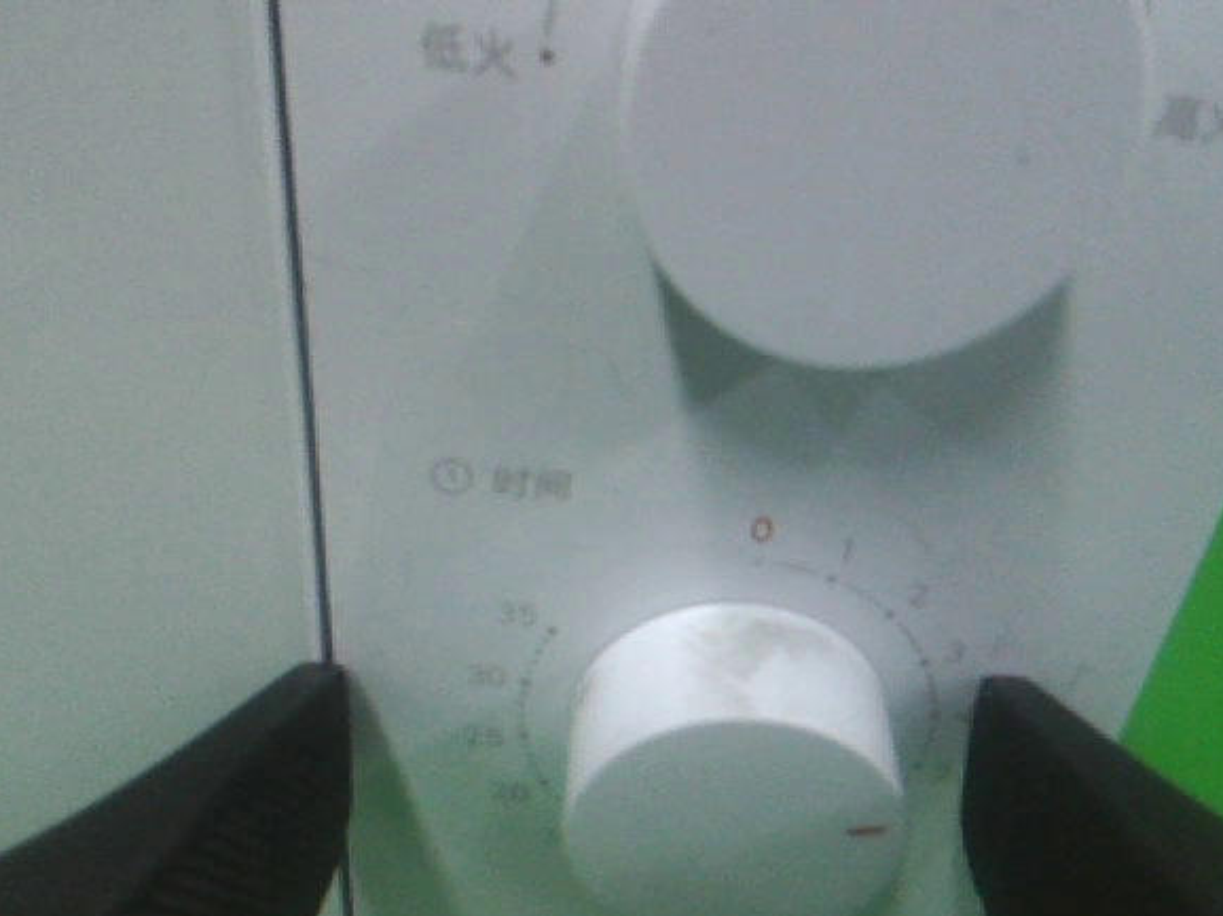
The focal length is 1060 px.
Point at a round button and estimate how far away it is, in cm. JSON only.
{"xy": [866, 180], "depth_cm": 7.6}
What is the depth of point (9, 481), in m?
0.108
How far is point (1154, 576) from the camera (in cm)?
11.5
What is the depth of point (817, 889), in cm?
11.5
